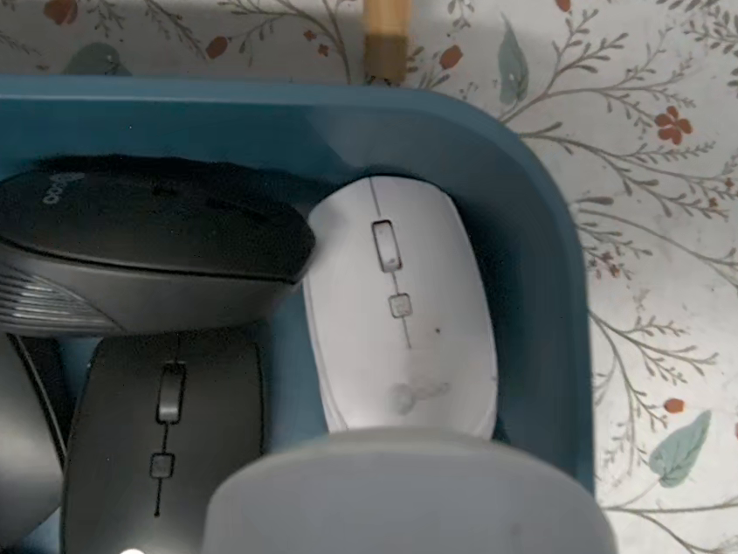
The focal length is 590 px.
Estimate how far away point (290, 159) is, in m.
0.191
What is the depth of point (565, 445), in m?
0.163
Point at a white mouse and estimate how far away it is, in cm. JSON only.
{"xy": [396, 297], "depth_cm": 18.7}
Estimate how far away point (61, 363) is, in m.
0.191
